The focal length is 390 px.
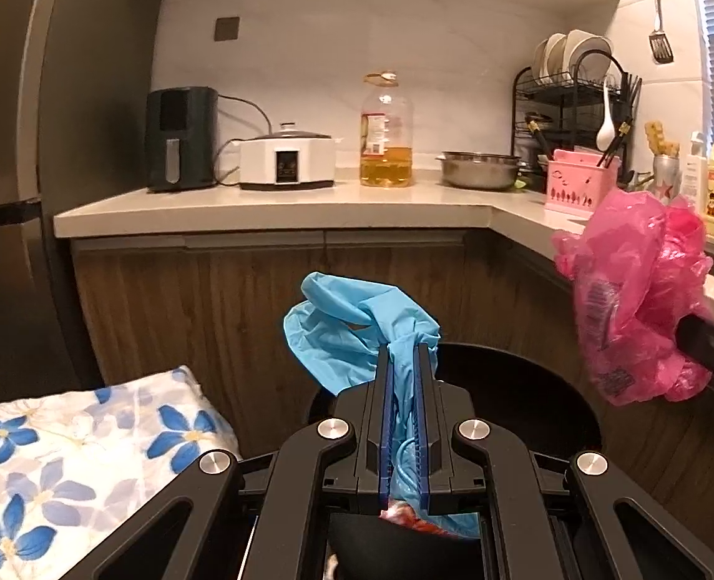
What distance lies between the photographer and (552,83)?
947mm

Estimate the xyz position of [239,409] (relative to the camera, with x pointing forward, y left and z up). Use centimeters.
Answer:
(86.8, 29.1, -29.2)

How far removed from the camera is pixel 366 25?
1059 millimetres

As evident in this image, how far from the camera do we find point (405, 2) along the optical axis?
103.2cm

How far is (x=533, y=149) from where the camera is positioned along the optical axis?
120.0 cm

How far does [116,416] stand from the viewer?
0.35 m

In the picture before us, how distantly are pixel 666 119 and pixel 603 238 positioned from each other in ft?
3.49

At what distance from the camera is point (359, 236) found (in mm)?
753

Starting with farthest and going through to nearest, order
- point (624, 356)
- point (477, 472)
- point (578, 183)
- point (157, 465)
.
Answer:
point (578, 183)
point (157, 465)
point (624, 356)
point (477, 472)

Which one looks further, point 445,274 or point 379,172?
point 379,172

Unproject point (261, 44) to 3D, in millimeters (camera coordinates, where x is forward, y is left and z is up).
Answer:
(1054, 345, 804)

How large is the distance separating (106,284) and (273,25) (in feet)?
3.14

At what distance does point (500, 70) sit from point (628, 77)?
483mm

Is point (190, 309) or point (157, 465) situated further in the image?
point (190, 309)

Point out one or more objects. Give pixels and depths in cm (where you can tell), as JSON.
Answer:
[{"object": "crumpled blue disposable glove", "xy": [356, 331], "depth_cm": 14.8}, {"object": "black round trash bin", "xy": [540, 390], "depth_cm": 31.4}, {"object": "blue-flowered cloth", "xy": [65, 446]}]

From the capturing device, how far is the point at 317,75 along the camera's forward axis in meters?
1.11

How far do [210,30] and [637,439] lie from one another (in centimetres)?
152.5

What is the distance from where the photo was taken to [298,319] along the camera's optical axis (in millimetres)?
162
